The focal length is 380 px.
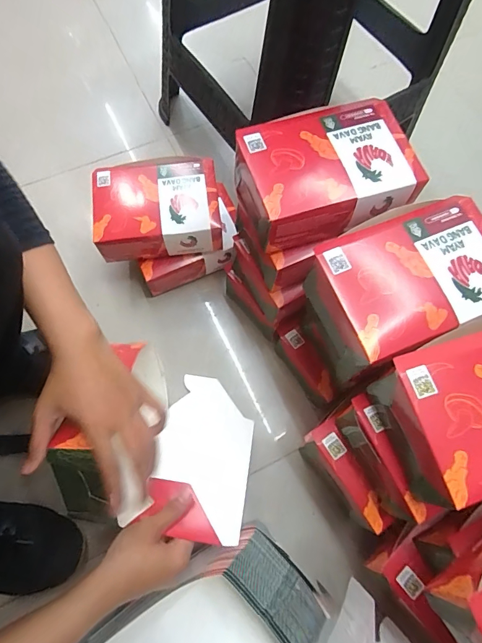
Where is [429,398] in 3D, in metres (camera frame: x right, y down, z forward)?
(0.153, 0.063, 0.317)

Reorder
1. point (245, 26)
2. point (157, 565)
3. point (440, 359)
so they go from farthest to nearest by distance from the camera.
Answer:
point (245, 26)
point (157, 565)
point (440, 359)

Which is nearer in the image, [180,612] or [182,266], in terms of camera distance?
[180,612]

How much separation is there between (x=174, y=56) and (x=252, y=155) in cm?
32.0

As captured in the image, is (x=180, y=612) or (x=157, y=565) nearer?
(x=157, y=565)

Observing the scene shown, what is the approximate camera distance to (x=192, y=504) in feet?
1.369

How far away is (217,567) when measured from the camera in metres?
0.418

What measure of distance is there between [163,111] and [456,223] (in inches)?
23.56

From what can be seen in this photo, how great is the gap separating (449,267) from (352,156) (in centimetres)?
14.6

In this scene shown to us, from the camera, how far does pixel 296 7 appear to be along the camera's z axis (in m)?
0.391

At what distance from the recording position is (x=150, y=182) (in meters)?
0.522

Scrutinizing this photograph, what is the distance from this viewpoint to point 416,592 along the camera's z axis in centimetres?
38.1

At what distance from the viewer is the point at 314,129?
404 millimetres

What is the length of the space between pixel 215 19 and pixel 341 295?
603 millimetres

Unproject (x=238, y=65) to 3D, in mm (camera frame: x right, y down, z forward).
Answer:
(-6, -553, 818)

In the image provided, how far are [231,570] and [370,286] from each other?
1.098 feet

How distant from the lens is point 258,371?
1.959 feet

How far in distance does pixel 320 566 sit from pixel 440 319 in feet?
1.169

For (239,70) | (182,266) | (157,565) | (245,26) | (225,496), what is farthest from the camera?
(239,70)

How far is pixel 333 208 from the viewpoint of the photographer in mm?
380

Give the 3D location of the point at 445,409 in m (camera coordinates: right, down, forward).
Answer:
(0.166, 0.072, 0.316)

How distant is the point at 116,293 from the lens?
0.603 metres
